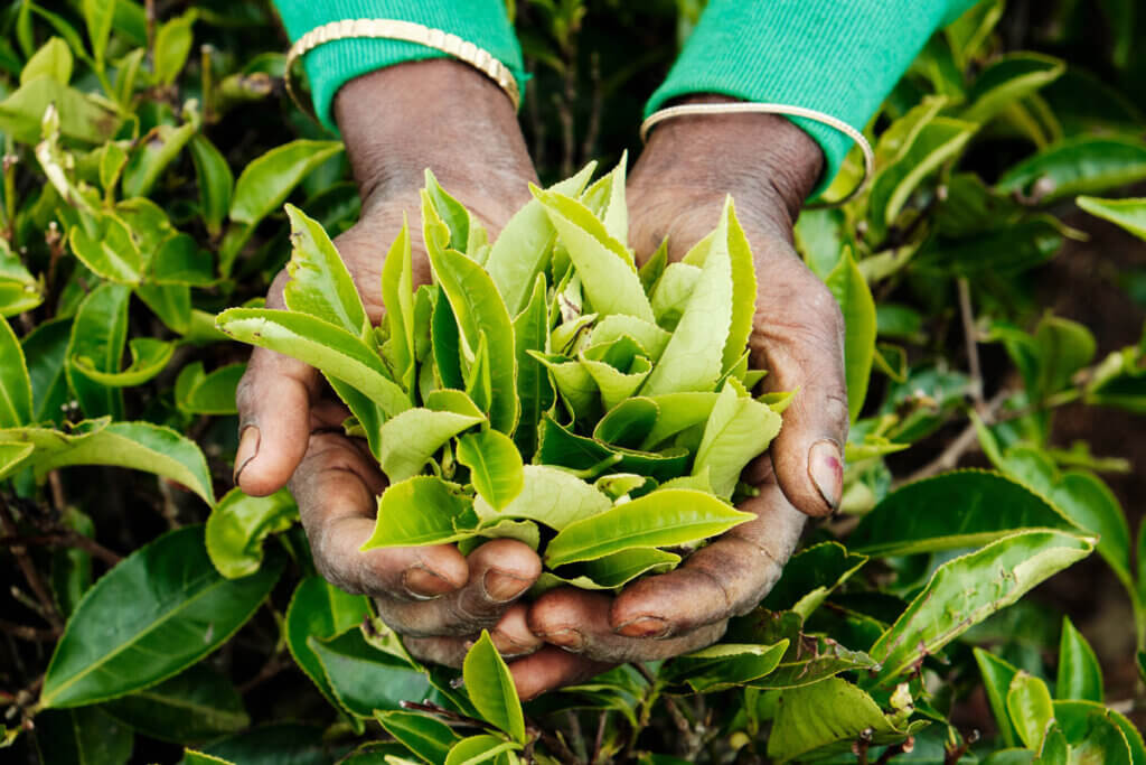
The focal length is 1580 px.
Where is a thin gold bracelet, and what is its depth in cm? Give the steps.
Position in the image: (401, 35)
Edge pixels: (296, 42), (507, 66)
Apparent size = sqrt((507 - 296)**2 + (66 - 42)**2) = 212 px
Real size ~ 6.3 cm
Distance = focal length * real size / apparent size = 1580 * 6.3 / 212 = 47.0 cm
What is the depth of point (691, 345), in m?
0.362
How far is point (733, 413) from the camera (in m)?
0.351
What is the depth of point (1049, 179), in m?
0.531
